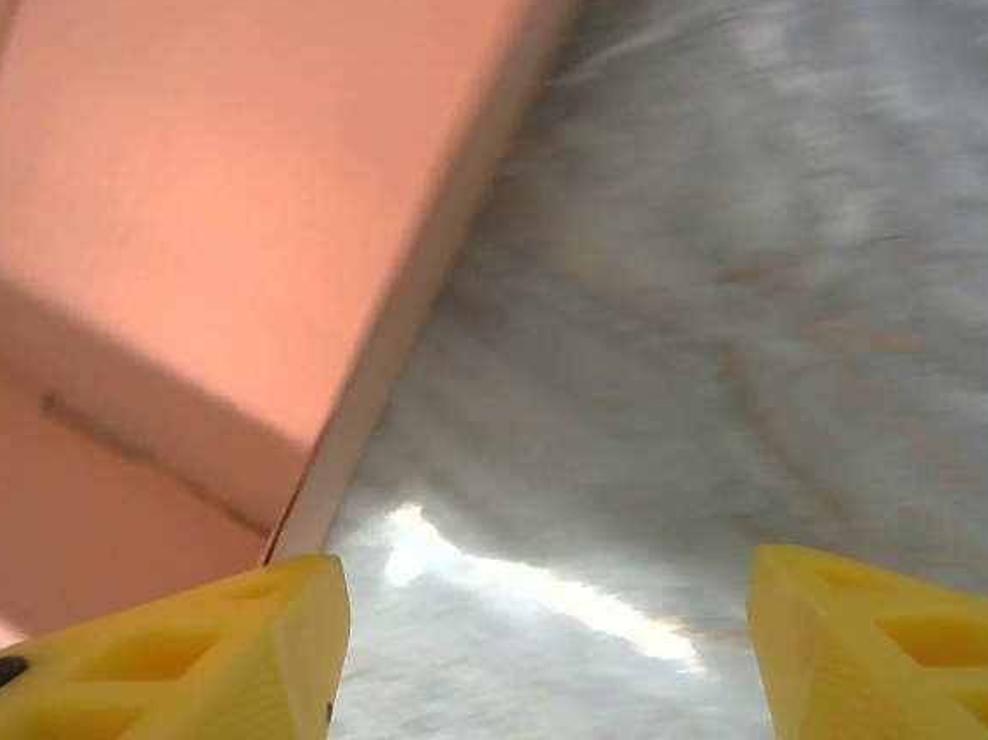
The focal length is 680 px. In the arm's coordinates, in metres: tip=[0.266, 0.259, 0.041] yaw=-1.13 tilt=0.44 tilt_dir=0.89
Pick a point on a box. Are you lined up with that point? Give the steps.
Box: at (250, 116)
Going straight down, the gripper lands at: (576, 518)
Gap right in the picture ~ -0.058 m
Gap up in the picture ~ 0.073 m
Picture right, in the arm's axes = (cos(yaw), sin(yaw)) = (cos(-1.13), sin(-1.13)) = (0.427, -0.904)
Picture up, in the arm's axes = (-sin(yaw), cos(yaw)) = (0.904, 0.427)
Move = gap right * picture right + gap up * picture up = -0.058 * (0.427, -0.904) + 0.073 * (0.904, 0.427) = (0.041, 0.084) m
Target = tip + move = (0.266, 0.259) + (0.041, 0.084) = (0.307, 0.343) m
Length of the move = sqrt(0.041**2 + 0.084**2) = 0.093 m
Lined up (within 0.02 m)? 0.093 >= 0.02, so no
